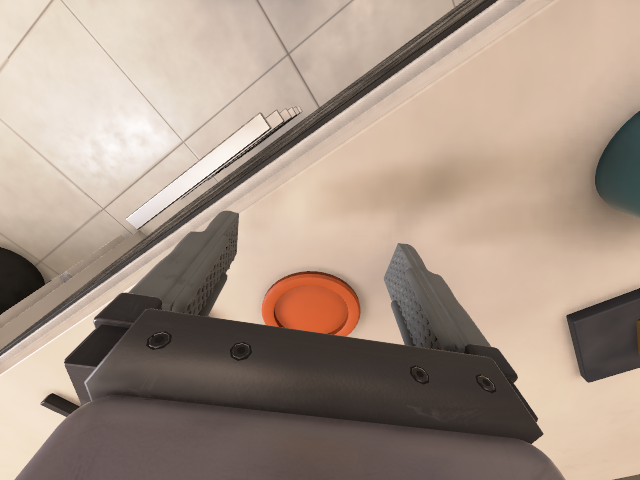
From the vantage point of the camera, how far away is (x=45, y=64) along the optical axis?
0.840 metres

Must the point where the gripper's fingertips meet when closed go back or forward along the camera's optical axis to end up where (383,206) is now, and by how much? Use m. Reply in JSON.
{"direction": "forward", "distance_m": 0.029}

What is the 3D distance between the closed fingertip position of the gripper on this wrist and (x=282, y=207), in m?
0.048

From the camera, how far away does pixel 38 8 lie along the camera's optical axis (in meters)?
0.771

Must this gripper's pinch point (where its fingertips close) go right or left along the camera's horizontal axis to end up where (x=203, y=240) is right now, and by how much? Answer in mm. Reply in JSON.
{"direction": "left", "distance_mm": 48}

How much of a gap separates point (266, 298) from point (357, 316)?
0.083 m

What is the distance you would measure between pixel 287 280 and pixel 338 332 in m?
0.076

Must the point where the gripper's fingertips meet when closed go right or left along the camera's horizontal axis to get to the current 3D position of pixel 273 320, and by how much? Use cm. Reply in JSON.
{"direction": "left", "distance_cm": 4.1}

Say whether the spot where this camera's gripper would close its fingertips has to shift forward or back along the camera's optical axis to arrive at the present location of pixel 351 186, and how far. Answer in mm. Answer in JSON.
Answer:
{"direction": "forward", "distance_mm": 22}

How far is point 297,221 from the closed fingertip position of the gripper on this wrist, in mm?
42

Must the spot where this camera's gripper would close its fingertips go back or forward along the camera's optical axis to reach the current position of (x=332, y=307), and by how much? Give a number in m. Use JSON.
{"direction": "forward", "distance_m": 0.077}

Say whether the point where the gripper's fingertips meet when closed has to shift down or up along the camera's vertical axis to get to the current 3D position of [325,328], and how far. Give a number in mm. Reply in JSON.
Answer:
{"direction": "down", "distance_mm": 81}

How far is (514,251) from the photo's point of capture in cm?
20.2

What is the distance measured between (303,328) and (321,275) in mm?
69

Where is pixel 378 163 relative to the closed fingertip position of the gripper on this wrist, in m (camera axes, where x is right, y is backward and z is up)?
(0.041, -0.015, 0.056)

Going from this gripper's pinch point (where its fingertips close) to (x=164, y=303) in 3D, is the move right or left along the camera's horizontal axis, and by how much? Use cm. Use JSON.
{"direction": "left", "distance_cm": 4.5}

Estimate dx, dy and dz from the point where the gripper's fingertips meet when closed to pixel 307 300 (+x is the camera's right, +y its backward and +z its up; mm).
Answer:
(-9, -72, -50)

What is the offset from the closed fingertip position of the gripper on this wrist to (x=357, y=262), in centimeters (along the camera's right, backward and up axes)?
(3.3, -5.3, -1.4)

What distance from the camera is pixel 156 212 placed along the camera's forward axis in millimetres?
324

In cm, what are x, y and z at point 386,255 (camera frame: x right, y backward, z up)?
(5.4, -20.3, -1.3)
